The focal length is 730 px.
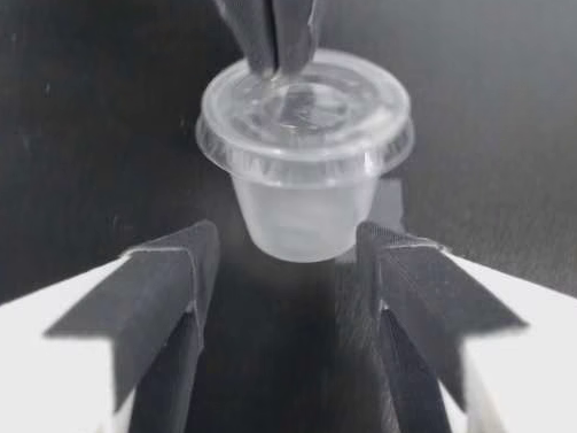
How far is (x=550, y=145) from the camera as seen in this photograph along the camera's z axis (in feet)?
0.618

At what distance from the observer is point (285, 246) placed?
168 mm

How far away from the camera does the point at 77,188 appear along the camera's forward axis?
167 millimetres

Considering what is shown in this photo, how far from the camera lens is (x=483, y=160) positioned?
184mm

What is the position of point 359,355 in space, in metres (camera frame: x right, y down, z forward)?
(0.016, 0.032, 0.167)

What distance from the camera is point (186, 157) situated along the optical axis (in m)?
0.173

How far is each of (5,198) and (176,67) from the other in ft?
0.165

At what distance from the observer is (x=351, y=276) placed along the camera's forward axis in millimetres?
171

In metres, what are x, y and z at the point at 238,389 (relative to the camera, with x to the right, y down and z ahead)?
(-0.011, 0.038, 0.161)

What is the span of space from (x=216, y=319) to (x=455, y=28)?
3.91 inches

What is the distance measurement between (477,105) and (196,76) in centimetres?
7.2

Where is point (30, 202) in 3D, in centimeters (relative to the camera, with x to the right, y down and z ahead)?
(-5.8, -0.3, 16.5)

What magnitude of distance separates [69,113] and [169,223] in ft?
0.116

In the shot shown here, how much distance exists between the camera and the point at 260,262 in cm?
16.9

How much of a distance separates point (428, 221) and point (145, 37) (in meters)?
0.083

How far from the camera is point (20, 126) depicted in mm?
169

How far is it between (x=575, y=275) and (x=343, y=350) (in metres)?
0.062

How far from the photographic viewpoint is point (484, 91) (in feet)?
0.621
